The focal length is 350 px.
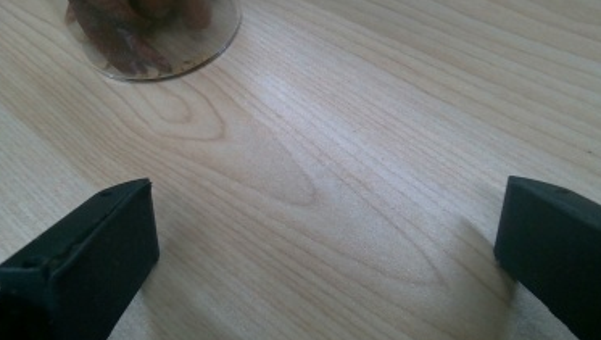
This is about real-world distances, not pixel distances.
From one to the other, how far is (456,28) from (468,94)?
3.2 cm

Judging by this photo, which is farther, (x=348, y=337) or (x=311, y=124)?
(x=311, y=124)

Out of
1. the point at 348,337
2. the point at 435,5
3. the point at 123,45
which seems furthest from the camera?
the point at 435,5

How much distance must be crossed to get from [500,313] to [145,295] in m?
0.091

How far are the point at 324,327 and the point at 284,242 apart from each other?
0.078 feet

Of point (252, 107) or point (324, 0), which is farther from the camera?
point (324, 0)

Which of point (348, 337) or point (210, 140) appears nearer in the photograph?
point (348, 337)

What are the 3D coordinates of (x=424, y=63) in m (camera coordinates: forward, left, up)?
(0.126, -0.044, 0.038)

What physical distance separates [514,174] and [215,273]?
9.3 centimetres

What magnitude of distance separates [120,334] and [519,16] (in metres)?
0.172

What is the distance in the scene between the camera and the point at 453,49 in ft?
0.424

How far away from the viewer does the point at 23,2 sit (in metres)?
0.137

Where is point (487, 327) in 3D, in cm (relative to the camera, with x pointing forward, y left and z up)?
(8.9, -4.6, -3.9)

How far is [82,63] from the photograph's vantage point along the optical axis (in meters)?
0.124

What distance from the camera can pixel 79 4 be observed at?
98mm

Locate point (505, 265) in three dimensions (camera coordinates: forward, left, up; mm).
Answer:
(93, -53, -25)

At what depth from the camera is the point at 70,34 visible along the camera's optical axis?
112mm

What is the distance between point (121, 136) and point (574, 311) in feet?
0.402

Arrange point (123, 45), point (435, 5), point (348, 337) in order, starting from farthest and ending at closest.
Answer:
1. point (435, 5)
2. point (123, 45)
3. point (348, 337)

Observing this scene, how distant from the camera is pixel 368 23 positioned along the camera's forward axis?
5.30 inches

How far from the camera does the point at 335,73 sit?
12.3 centimetres

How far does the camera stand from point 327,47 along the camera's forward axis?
12.9cm

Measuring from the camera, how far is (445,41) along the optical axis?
5.15 inches
